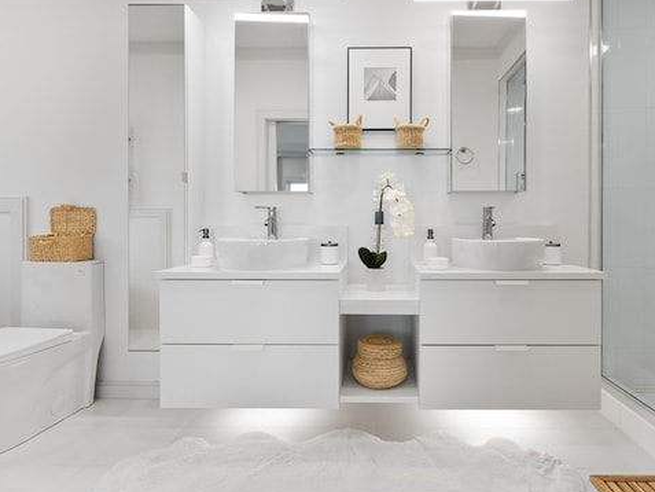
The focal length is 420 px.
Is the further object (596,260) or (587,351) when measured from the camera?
(596,260)

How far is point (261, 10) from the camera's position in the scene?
2.31 metres

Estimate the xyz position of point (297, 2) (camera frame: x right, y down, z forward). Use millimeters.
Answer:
(-159, -1337, 2306)

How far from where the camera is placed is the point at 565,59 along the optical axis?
7.15ft

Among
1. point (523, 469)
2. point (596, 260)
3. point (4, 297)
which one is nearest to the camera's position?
point (523, 469)

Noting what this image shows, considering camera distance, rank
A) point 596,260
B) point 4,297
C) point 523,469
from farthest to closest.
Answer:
point 4,297 → point 596,260 → point 523,469

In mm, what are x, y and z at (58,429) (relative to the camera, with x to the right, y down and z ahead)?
(-1284, 880, 2229)

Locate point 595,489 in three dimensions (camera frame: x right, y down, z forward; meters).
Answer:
(1.01, 0.92, 1.54)

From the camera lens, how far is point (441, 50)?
2235 mm

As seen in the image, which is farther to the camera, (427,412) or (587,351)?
(427,412)

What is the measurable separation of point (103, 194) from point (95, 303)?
0.60 metres

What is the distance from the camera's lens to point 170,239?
242cm

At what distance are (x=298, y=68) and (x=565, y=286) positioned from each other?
5.66 feet

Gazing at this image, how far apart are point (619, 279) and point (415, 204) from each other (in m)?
1.13

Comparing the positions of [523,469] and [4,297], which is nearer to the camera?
[523,469]

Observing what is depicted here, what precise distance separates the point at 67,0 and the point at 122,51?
41cm

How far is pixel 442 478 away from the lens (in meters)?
1.63

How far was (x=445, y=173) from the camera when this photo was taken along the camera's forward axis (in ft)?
7.44

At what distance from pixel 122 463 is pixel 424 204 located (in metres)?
1.82

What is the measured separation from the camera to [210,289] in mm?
1885

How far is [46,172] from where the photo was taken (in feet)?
8.37

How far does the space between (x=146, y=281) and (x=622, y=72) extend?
9.04 feet

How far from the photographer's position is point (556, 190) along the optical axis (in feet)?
7.30
